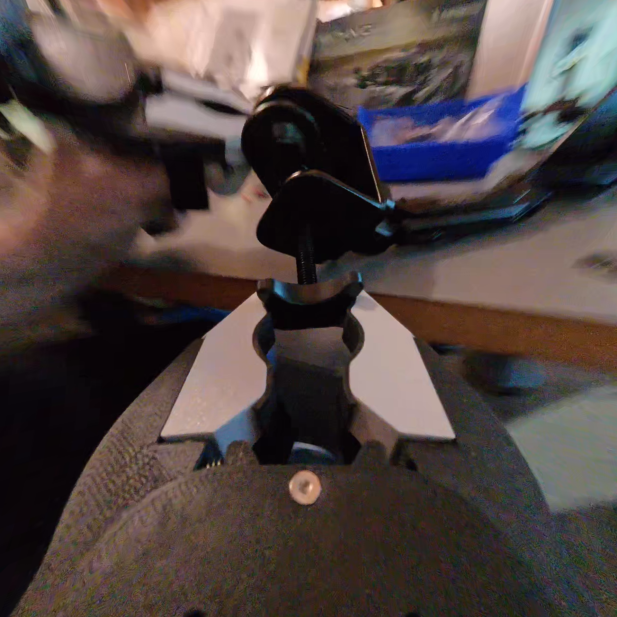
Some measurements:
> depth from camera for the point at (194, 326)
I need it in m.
0.472 m
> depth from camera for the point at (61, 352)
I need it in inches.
11.4 in
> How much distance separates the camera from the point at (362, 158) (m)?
0.169 m
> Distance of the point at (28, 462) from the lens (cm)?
19.1 cm
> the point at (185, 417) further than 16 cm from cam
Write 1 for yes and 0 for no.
0
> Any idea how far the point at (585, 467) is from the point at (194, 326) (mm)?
618 mm
